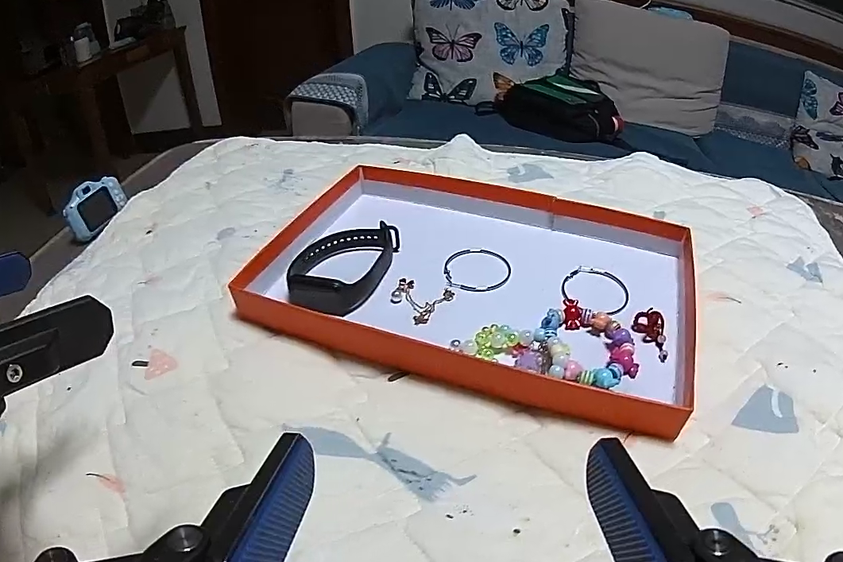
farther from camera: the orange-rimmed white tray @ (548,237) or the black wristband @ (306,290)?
orange-rimmed white tray

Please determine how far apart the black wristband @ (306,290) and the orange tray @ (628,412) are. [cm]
21.7

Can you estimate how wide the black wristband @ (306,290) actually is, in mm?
77

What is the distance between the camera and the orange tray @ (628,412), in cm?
24.4

